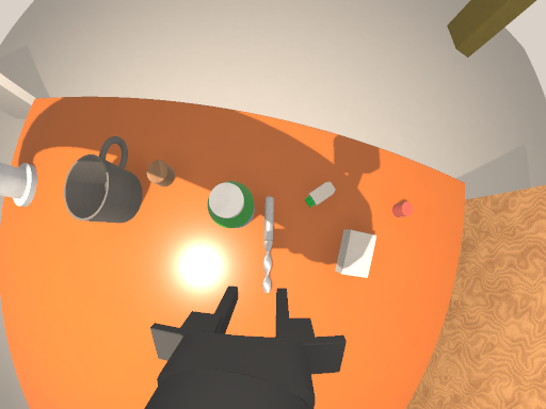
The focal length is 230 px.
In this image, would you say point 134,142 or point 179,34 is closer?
point 134,142

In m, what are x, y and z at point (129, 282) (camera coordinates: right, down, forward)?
(-0.215, 0.118, 0.281)

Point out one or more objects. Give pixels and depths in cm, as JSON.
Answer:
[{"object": "bottle", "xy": [230, 205], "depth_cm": 18.9}, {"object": "cylinder", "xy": [160, 174], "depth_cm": 27.1}, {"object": "plug", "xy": [320, 194], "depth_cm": 30.8}, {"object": "block", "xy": [355, 254], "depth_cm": 28.5}, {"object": "mug", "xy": [93, 187], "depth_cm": 26.2}]

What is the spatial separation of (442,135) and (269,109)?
106.8 cm

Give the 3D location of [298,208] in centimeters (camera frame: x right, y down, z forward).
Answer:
(3.5, 0.5, 31.2)

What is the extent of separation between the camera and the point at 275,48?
1.055 metres

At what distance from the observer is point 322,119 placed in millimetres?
1026

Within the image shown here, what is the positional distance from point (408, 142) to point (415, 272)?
1007 mm

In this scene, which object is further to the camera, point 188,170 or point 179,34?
point 179,34

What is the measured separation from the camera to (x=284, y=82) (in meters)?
1.033

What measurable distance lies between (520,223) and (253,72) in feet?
3.967

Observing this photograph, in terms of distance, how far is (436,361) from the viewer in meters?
0.387

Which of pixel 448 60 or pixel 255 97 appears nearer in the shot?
pixel 255 97

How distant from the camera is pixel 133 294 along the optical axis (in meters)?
0.279

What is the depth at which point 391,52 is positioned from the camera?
3.716 ft

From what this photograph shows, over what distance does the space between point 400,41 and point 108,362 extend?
2.102 metres

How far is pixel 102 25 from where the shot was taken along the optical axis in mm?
1001

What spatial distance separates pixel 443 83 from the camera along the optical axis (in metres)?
1.154
